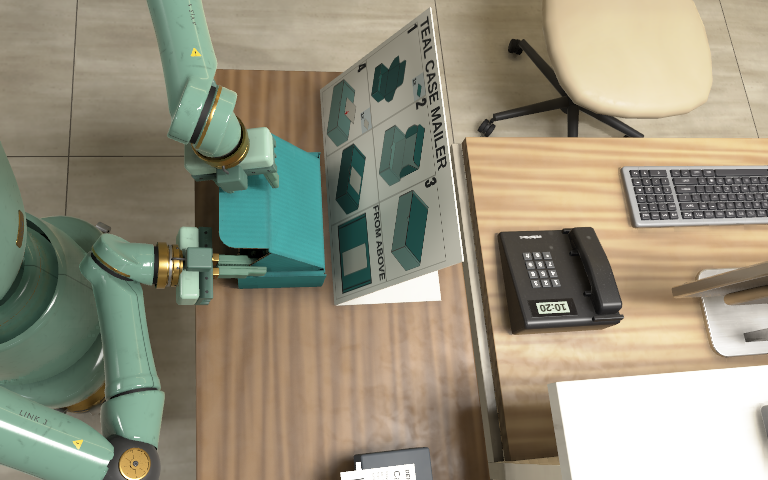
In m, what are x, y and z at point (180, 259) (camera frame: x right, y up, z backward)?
(-0.295, -0.028, -0.946)

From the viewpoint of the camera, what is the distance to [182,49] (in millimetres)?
731

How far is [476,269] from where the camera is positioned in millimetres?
1280

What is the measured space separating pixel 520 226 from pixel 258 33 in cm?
130.7

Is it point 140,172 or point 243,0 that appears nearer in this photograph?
point 140,172

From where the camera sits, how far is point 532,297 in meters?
1.19

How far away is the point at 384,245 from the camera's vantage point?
3.435 feet

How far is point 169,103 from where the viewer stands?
73.5 centimetres

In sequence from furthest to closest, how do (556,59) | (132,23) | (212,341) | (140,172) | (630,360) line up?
(132,23) > (140,172) > (556,59) > (630,360) > (212,341)

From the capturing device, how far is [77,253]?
142.6 cm

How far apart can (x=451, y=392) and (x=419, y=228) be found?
317mm

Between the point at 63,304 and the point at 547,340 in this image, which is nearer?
the point at 547,340

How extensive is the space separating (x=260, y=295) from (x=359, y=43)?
1375 mm

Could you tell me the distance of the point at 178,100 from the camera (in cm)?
72.2

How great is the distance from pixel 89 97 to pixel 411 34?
1338 millimetres

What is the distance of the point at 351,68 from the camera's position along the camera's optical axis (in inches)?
46.43

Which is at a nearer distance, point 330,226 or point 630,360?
point 330,226

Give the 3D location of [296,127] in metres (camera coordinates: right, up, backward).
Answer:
(-0.164, 0.211, -1.222)

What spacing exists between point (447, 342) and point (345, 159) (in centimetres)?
37.0

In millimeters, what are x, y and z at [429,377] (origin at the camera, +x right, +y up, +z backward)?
(78, -237, -1126)

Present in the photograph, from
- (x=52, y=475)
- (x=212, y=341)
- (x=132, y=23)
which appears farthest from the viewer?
(x=132, y=23)

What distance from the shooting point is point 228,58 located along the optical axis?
213.3cm

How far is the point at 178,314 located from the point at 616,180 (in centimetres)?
122.4
